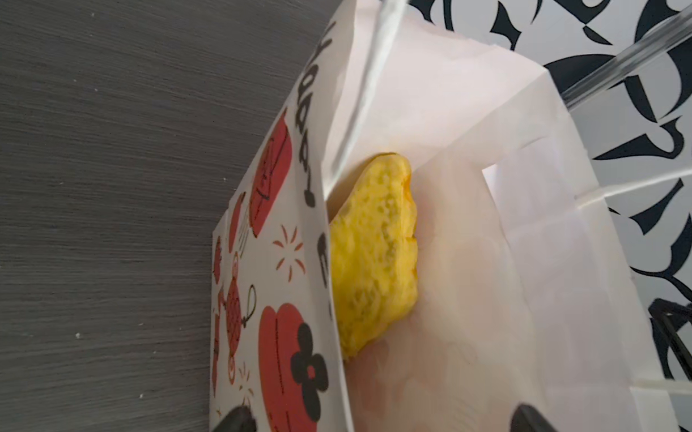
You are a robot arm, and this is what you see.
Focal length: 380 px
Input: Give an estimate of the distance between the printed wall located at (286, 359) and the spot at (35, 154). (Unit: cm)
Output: 27.1 cm.
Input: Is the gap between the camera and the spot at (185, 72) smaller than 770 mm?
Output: Yep.
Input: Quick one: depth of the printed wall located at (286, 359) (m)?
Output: 0.153 m.
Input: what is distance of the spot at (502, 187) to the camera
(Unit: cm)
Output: 21.3 cm.
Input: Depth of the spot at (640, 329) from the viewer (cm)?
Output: 16.0 cm.
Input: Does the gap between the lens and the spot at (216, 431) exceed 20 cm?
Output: Nope.
